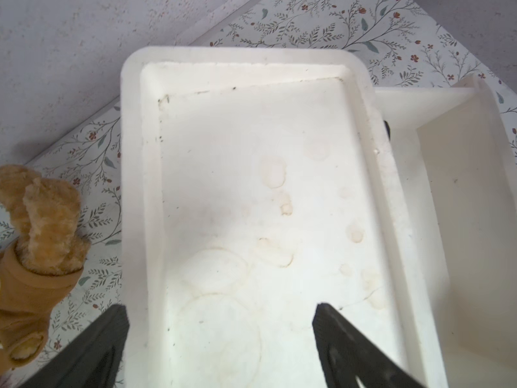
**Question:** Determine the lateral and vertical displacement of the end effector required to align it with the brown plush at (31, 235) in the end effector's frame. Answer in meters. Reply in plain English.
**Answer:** In the tool frame, pointing the fingers straight at the brown plush at (31, 235) calls for a shift of 0.278 m left and 0.103 m down.

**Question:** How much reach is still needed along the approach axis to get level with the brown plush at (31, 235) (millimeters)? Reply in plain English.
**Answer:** Counting only the direction the gripper points, the brown plush at (31, 235) is ahead of the jaw tips by 187 mm.

